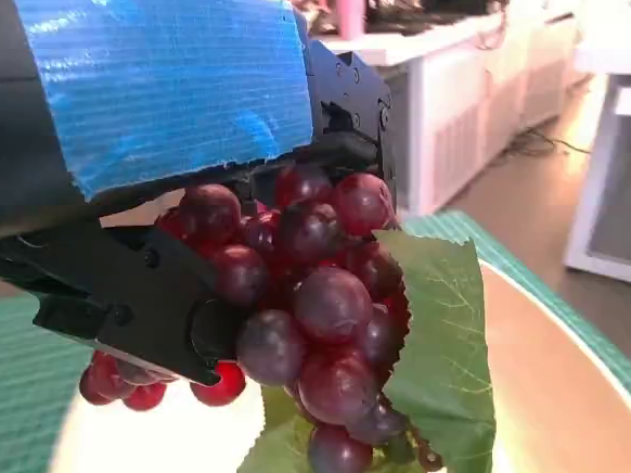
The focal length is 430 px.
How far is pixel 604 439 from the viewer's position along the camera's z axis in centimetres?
17.4

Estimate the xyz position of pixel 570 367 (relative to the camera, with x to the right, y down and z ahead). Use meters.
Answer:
(0.122, 0.062, 0.200)

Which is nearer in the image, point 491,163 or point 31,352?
point 31,352

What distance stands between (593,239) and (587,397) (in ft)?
4.830

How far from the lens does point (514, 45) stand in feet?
7.113

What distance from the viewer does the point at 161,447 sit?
0.214 metres

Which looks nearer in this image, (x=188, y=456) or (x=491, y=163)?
(x=188, y=456)

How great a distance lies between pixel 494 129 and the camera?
228.3cm

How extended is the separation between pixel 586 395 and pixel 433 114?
5.380 ft

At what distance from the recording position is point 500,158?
96.65 inches

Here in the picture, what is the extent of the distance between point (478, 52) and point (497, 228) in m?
0.777

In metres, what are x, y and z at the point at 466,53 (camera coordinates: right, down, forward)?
(0.632, -0.763, 1.772)

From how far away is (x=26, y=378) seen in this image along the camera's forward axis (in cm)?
29.1

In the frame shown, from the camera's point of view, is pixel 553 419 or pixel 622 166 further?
pixel 622 166

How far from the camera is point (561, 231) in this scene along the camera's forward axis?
67.57 inches

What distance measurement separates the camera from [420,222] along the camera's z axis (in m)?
0.441

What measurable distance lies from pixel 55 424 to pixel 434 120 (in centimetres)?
169.5
